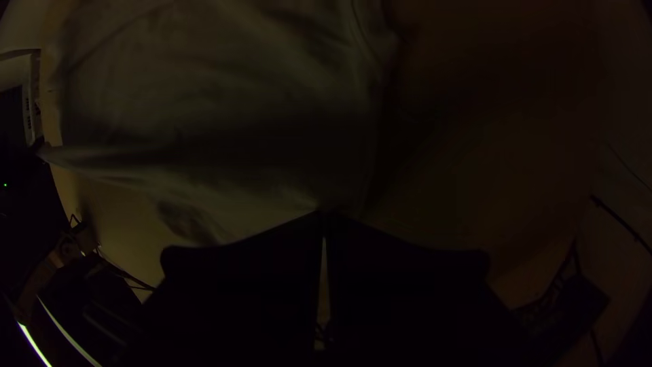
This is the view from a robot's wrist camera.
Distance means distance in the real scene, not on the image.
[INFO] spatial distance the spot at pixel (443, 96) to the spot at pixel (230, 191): 0.18 m
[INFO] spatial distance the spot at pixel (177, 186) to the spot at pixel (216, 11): 0.16 m
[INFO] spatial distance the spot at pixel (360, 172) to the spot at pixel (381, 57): 0.08 m
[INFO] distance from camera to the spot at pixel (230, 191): 0.17 m
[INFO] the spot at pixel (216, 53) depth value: 0.16 m
